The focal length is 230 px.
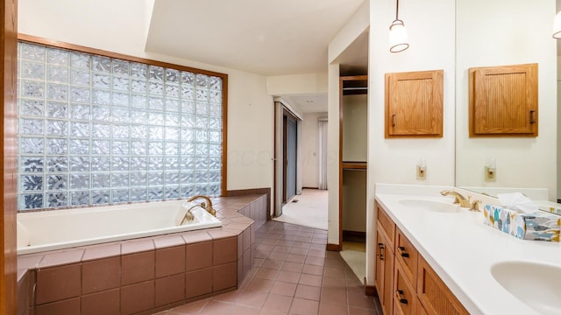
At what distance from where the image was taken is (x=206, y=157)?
10.3ft

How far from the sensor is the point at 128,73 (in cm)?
260

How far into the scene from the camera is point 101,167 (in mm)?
2467

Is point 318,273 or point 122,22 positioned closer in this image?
point 318,273

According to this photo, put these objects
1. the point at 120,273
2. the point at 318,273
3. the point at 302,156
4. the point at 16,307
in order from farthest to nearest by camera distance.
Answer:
the point at 302,156 > the point at 318,273 > the point at 120,273 > the point at 16,307

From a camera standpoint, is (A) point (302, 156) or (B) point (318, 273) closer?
(B) point (318, 273)

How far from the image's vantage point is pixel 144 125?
269 centimetres

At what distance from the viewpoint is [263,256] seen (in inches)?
95.4

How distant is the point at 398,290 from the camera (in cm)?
113

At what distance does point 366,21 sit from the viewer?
1800 mm

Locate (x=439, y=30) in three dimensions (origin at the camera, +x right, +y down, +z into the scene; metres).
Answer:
(1.13, -0.91, 1.62)

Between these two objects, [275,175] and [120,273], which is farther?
[275,175]

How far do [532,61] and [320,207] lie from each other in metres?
3.84

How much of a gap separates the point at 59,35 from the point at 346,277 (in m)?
3.60

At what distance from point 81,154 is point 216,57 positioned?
1.86 meters

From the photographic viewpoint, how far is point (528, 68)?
109 cm

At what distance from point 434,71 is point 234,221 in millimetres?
2024

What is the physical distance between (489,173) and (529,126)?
324 mm

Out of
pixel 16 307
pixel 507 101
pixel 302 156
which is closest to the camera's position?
pixel 16 307

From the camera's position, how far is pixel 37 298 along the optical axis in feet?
4.19

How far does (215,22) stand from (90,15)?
1402 mm

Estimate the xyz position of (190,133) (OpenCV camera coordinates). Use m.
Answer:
(-1.18, -0.32, 3.00)

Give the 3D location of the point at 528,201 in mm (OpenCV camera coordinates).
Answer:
(1011, 181, 932)
